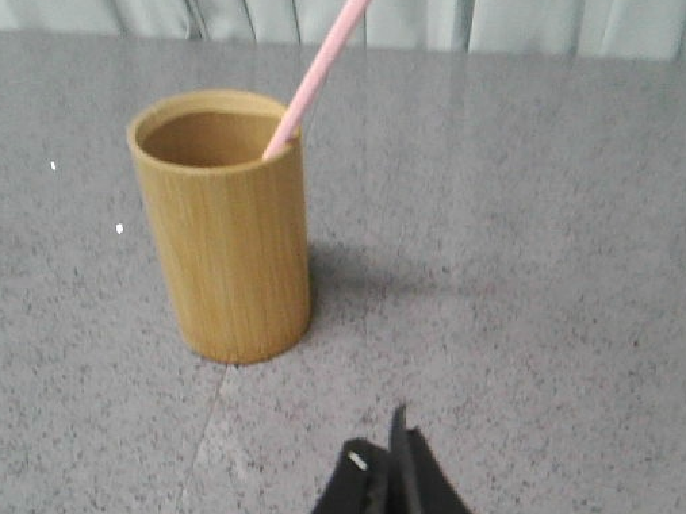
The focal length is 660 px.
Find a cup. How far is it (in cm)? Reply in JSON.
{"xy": [225, 208], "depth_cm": 31.1}
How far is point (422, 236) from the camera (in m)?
0.474
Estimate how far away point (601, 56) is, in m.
0.694
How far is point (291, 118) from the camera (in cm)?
30.5
